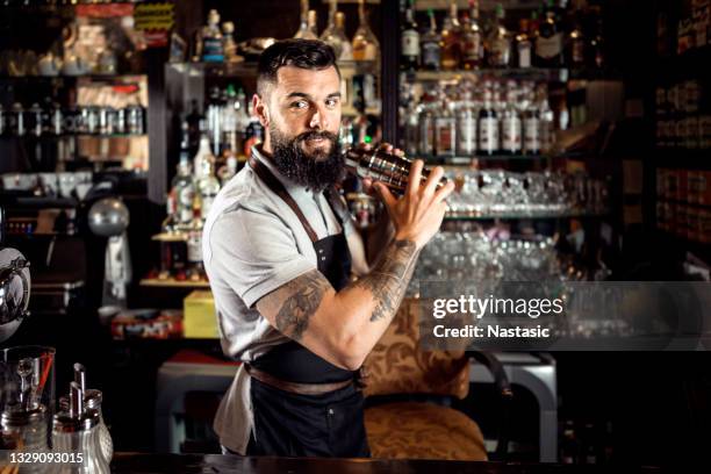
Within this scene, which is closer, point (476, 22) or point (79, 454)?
point (79, 454)

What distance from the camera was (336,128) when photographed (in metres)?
1.77

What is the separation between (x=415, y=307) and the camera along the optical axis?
2.70 m

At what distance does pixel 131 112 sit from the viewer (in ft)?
12.3

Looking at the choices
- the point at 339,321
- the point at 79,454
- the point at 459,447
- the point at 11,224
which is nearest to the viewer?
the point at 79,454

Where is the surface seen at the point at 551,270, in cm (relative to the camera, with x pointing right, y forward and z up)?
(87, 353, -15)

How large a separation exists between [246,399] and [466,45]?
7.15ft

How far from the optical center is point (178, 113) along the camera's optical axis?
12.3 ft

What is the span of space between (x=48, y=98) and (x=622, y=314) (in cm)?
286

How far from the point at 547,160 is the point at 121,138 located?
205cm

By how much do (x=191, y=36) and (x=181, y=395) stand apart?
170 centimetres

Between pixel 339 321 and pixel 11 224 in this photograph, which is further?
pixel 11 224

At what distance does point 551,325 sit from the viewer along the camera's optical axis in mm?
2453

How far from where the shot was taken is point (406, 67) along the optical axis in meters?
3.48

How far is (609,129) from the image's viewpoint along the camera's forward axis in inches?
140

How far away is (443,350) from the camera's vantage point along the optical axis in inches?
99.8

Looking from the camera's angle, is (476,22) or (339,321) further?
(476,22)

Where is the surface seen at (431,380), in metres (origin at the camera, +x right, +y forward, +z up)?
(0.25, 2.55, -0.46)

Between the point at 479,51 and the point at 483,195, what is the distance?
0.64 m

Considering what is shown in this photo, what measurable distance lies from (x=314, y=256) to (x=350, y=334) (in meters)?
0.30

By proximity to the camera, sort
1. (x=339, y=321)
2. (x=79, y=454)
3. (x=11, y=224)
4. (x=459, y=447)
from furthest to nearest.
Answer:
(x=11, y=224) → (x=459, y=447) → (x=339, y=321) → (x=79, y=454)

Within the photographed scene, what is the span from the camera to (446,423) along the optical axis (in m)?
2.46

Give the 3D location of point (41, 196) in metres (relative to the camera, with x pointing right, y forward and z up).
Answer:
(-1.45, 3.64, 0.18)
